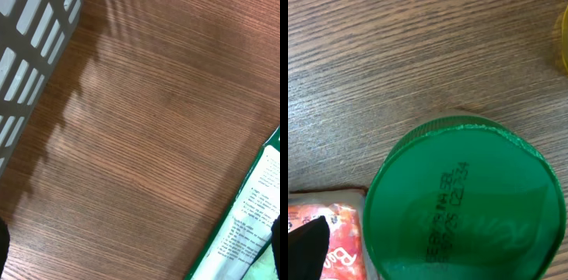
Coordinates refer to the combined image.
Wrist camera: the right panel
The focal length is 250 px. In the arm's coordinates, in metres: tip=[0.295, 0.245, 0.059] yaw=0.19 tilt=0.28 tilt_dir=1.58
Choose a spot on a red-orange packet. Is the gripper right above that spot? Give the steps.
Red-orange packet: pixel (345, 242)
Where the gripper would land: (449, 232)
Error right in the image: about -0.056 m
Error up in the image: about -0.029 m
Image right, in the arm's axes = (cos(yaw), sin(yaw)) = (cos(0.19), sin(0.19)) = (0.982, 0.189)
Image up, in the arm's axes = (-sin(yaw), cos(yaw)) = (-0.189, 0.982)
Move = error right * image right + error up * image up = -0.056 * (0.982, 0.189) + (-0.029) * (-0.189, 0.982) = (-0.050, -0.039) m
Target = tip + move = (0.295, 0.245) + (-0.050, -0.039) = (0.245, 0.206) m
Distance to move = sqrt((-0.050)^2 + (-0.039)^2) = 0.063 m
Lined up (within 0.02 m)? 0.063 >= 0.02, so no
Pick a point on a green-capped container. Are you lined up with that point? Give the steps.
Green-capped container: pixel (467, 203)
Where the gripper would land: (449, 232)
Error right in the image: about 0.005 m
Error up in the image: about 0.017 m
Image right, in the arm's axes = (cos(yaw), sin(yaw)) = (cos(0.19), sin(0.19)) = (0.982, 0.189)
Image up, in the arm's axes = (-sin(yaw), cos(yaw)) = (-0.189, 0.982)
Move = error right * image right + error up * image up = 0.005 * (0.982, 0.189) + 0.017 * (-0.189, 0.982) = (0.002, 0.018) m
Target = tip + move = (0.295, 0.245) + (0.002, 0.018) = (0.297, 0.263) m
Distance to move = sqrt(0.002^2 + 0.018^2) = 0.018 m
Lined up (within 0.02 m)? 0.018 < 0.02, so yes
